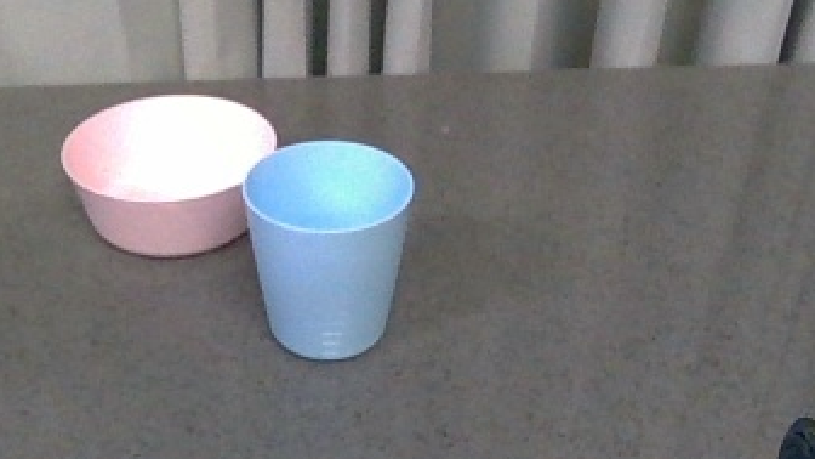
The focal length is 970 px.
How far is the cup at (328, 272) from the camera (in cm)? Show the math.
Real size ≈ 10.2 cm
Endpoints: (328, 142), (328, 358)
Apparent size = 358 - 142 = 216 px
Distance = focal length * real size / apparent size = 970 * 10.2 / 216 = 45.8 cm
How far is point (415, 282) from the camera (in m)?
0.504
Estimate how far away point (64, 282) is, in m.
0.509
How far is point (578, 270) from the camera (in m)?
0.513
